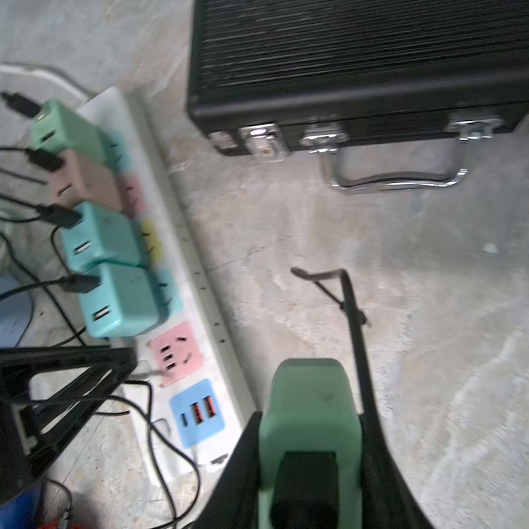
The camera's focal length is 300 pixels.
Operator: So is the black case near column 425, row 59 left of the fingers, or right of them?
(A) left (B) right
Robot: B
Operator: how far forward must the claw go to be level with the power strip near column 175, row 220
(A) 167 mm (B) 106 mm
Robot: A
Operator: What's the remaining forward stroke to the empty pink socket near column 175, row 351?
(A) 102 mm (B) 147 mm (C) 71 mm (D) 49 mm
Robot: A
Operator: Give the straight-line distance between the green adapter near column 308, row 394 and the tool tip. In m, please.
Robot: 0.020 m
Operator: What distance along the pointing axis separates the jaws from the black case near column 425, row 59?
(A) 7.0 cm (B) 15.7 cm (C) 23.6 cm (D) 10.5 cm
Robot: B
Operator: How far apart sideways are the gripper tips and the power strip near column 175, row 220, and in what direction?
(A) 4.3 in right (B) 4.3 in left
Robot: B
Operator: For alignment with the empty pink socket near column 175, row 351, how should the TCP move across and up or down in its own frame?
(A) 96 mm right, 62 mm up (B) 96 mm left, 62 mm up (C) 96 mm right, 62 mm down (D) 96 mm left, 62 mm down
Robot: D
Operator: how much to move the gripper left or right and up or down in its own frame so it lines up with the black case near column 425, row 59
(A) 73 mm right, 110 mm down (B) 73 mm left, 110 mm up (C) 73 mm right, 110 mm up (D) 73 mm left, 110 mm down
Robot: C
